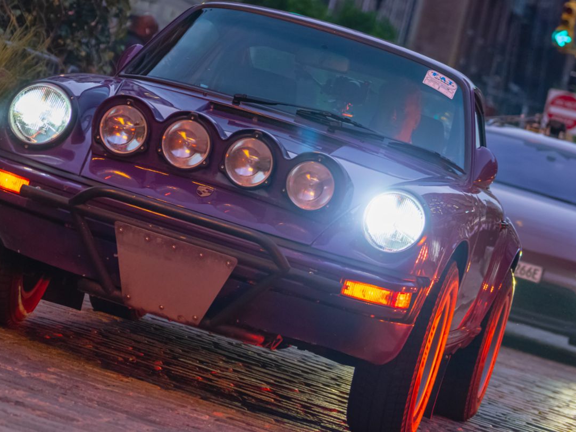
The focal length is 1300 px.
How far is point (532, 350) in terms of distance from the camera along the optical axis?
38.9 ft

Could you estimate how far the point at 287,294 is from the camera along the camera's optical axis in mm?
4469

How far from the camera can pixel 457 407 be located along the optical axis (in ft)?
21.2

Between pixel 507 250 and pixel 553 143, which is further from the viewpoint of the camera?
pixel 553 143

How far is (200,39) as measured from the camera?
581 cm

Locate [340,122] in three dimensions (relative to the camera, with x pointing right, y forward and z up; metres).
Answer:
(0.21, 5.25, 0.38)

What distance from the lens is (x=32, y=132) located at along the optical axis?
15.6 ft

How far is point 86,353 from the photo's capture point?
5.32 meters

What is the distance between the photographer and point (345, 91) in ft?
18.1

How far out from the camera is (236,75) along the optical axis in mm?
5552

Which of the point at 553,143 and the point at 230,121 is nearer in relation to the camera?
the point at 230,121

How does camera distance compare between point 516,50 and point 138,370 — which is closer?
point 138,370

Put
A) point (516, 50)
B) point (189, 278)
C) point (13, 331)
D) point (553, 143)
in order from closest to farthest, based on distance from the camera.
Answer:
1. point (189, 278)
2. point (13, 331)
3. point (553, 143)
4. point (516, 50)

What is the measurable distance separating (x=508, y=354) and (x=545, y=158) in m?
2.04

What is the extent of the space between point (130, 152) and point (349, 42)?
1.57 meters

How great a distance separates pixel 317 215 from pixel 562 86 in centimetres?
6063

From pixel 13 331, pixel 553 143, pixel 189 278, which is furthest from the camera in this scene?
pixel 553 143

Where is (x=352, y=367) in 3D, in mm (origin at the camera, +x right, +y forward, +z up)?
(372, 7444, -870)

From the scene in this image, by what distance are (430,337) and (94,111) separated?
1.51 m

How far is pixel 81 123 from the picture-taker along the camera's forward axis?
470 cm

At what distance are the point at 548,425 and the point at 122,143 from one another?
3292 millimetres

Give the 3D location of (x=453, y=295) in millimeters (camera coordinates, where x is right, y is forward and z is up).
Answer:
(655, 5147, -313)

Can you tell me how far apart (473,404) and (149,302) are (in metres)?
2.57
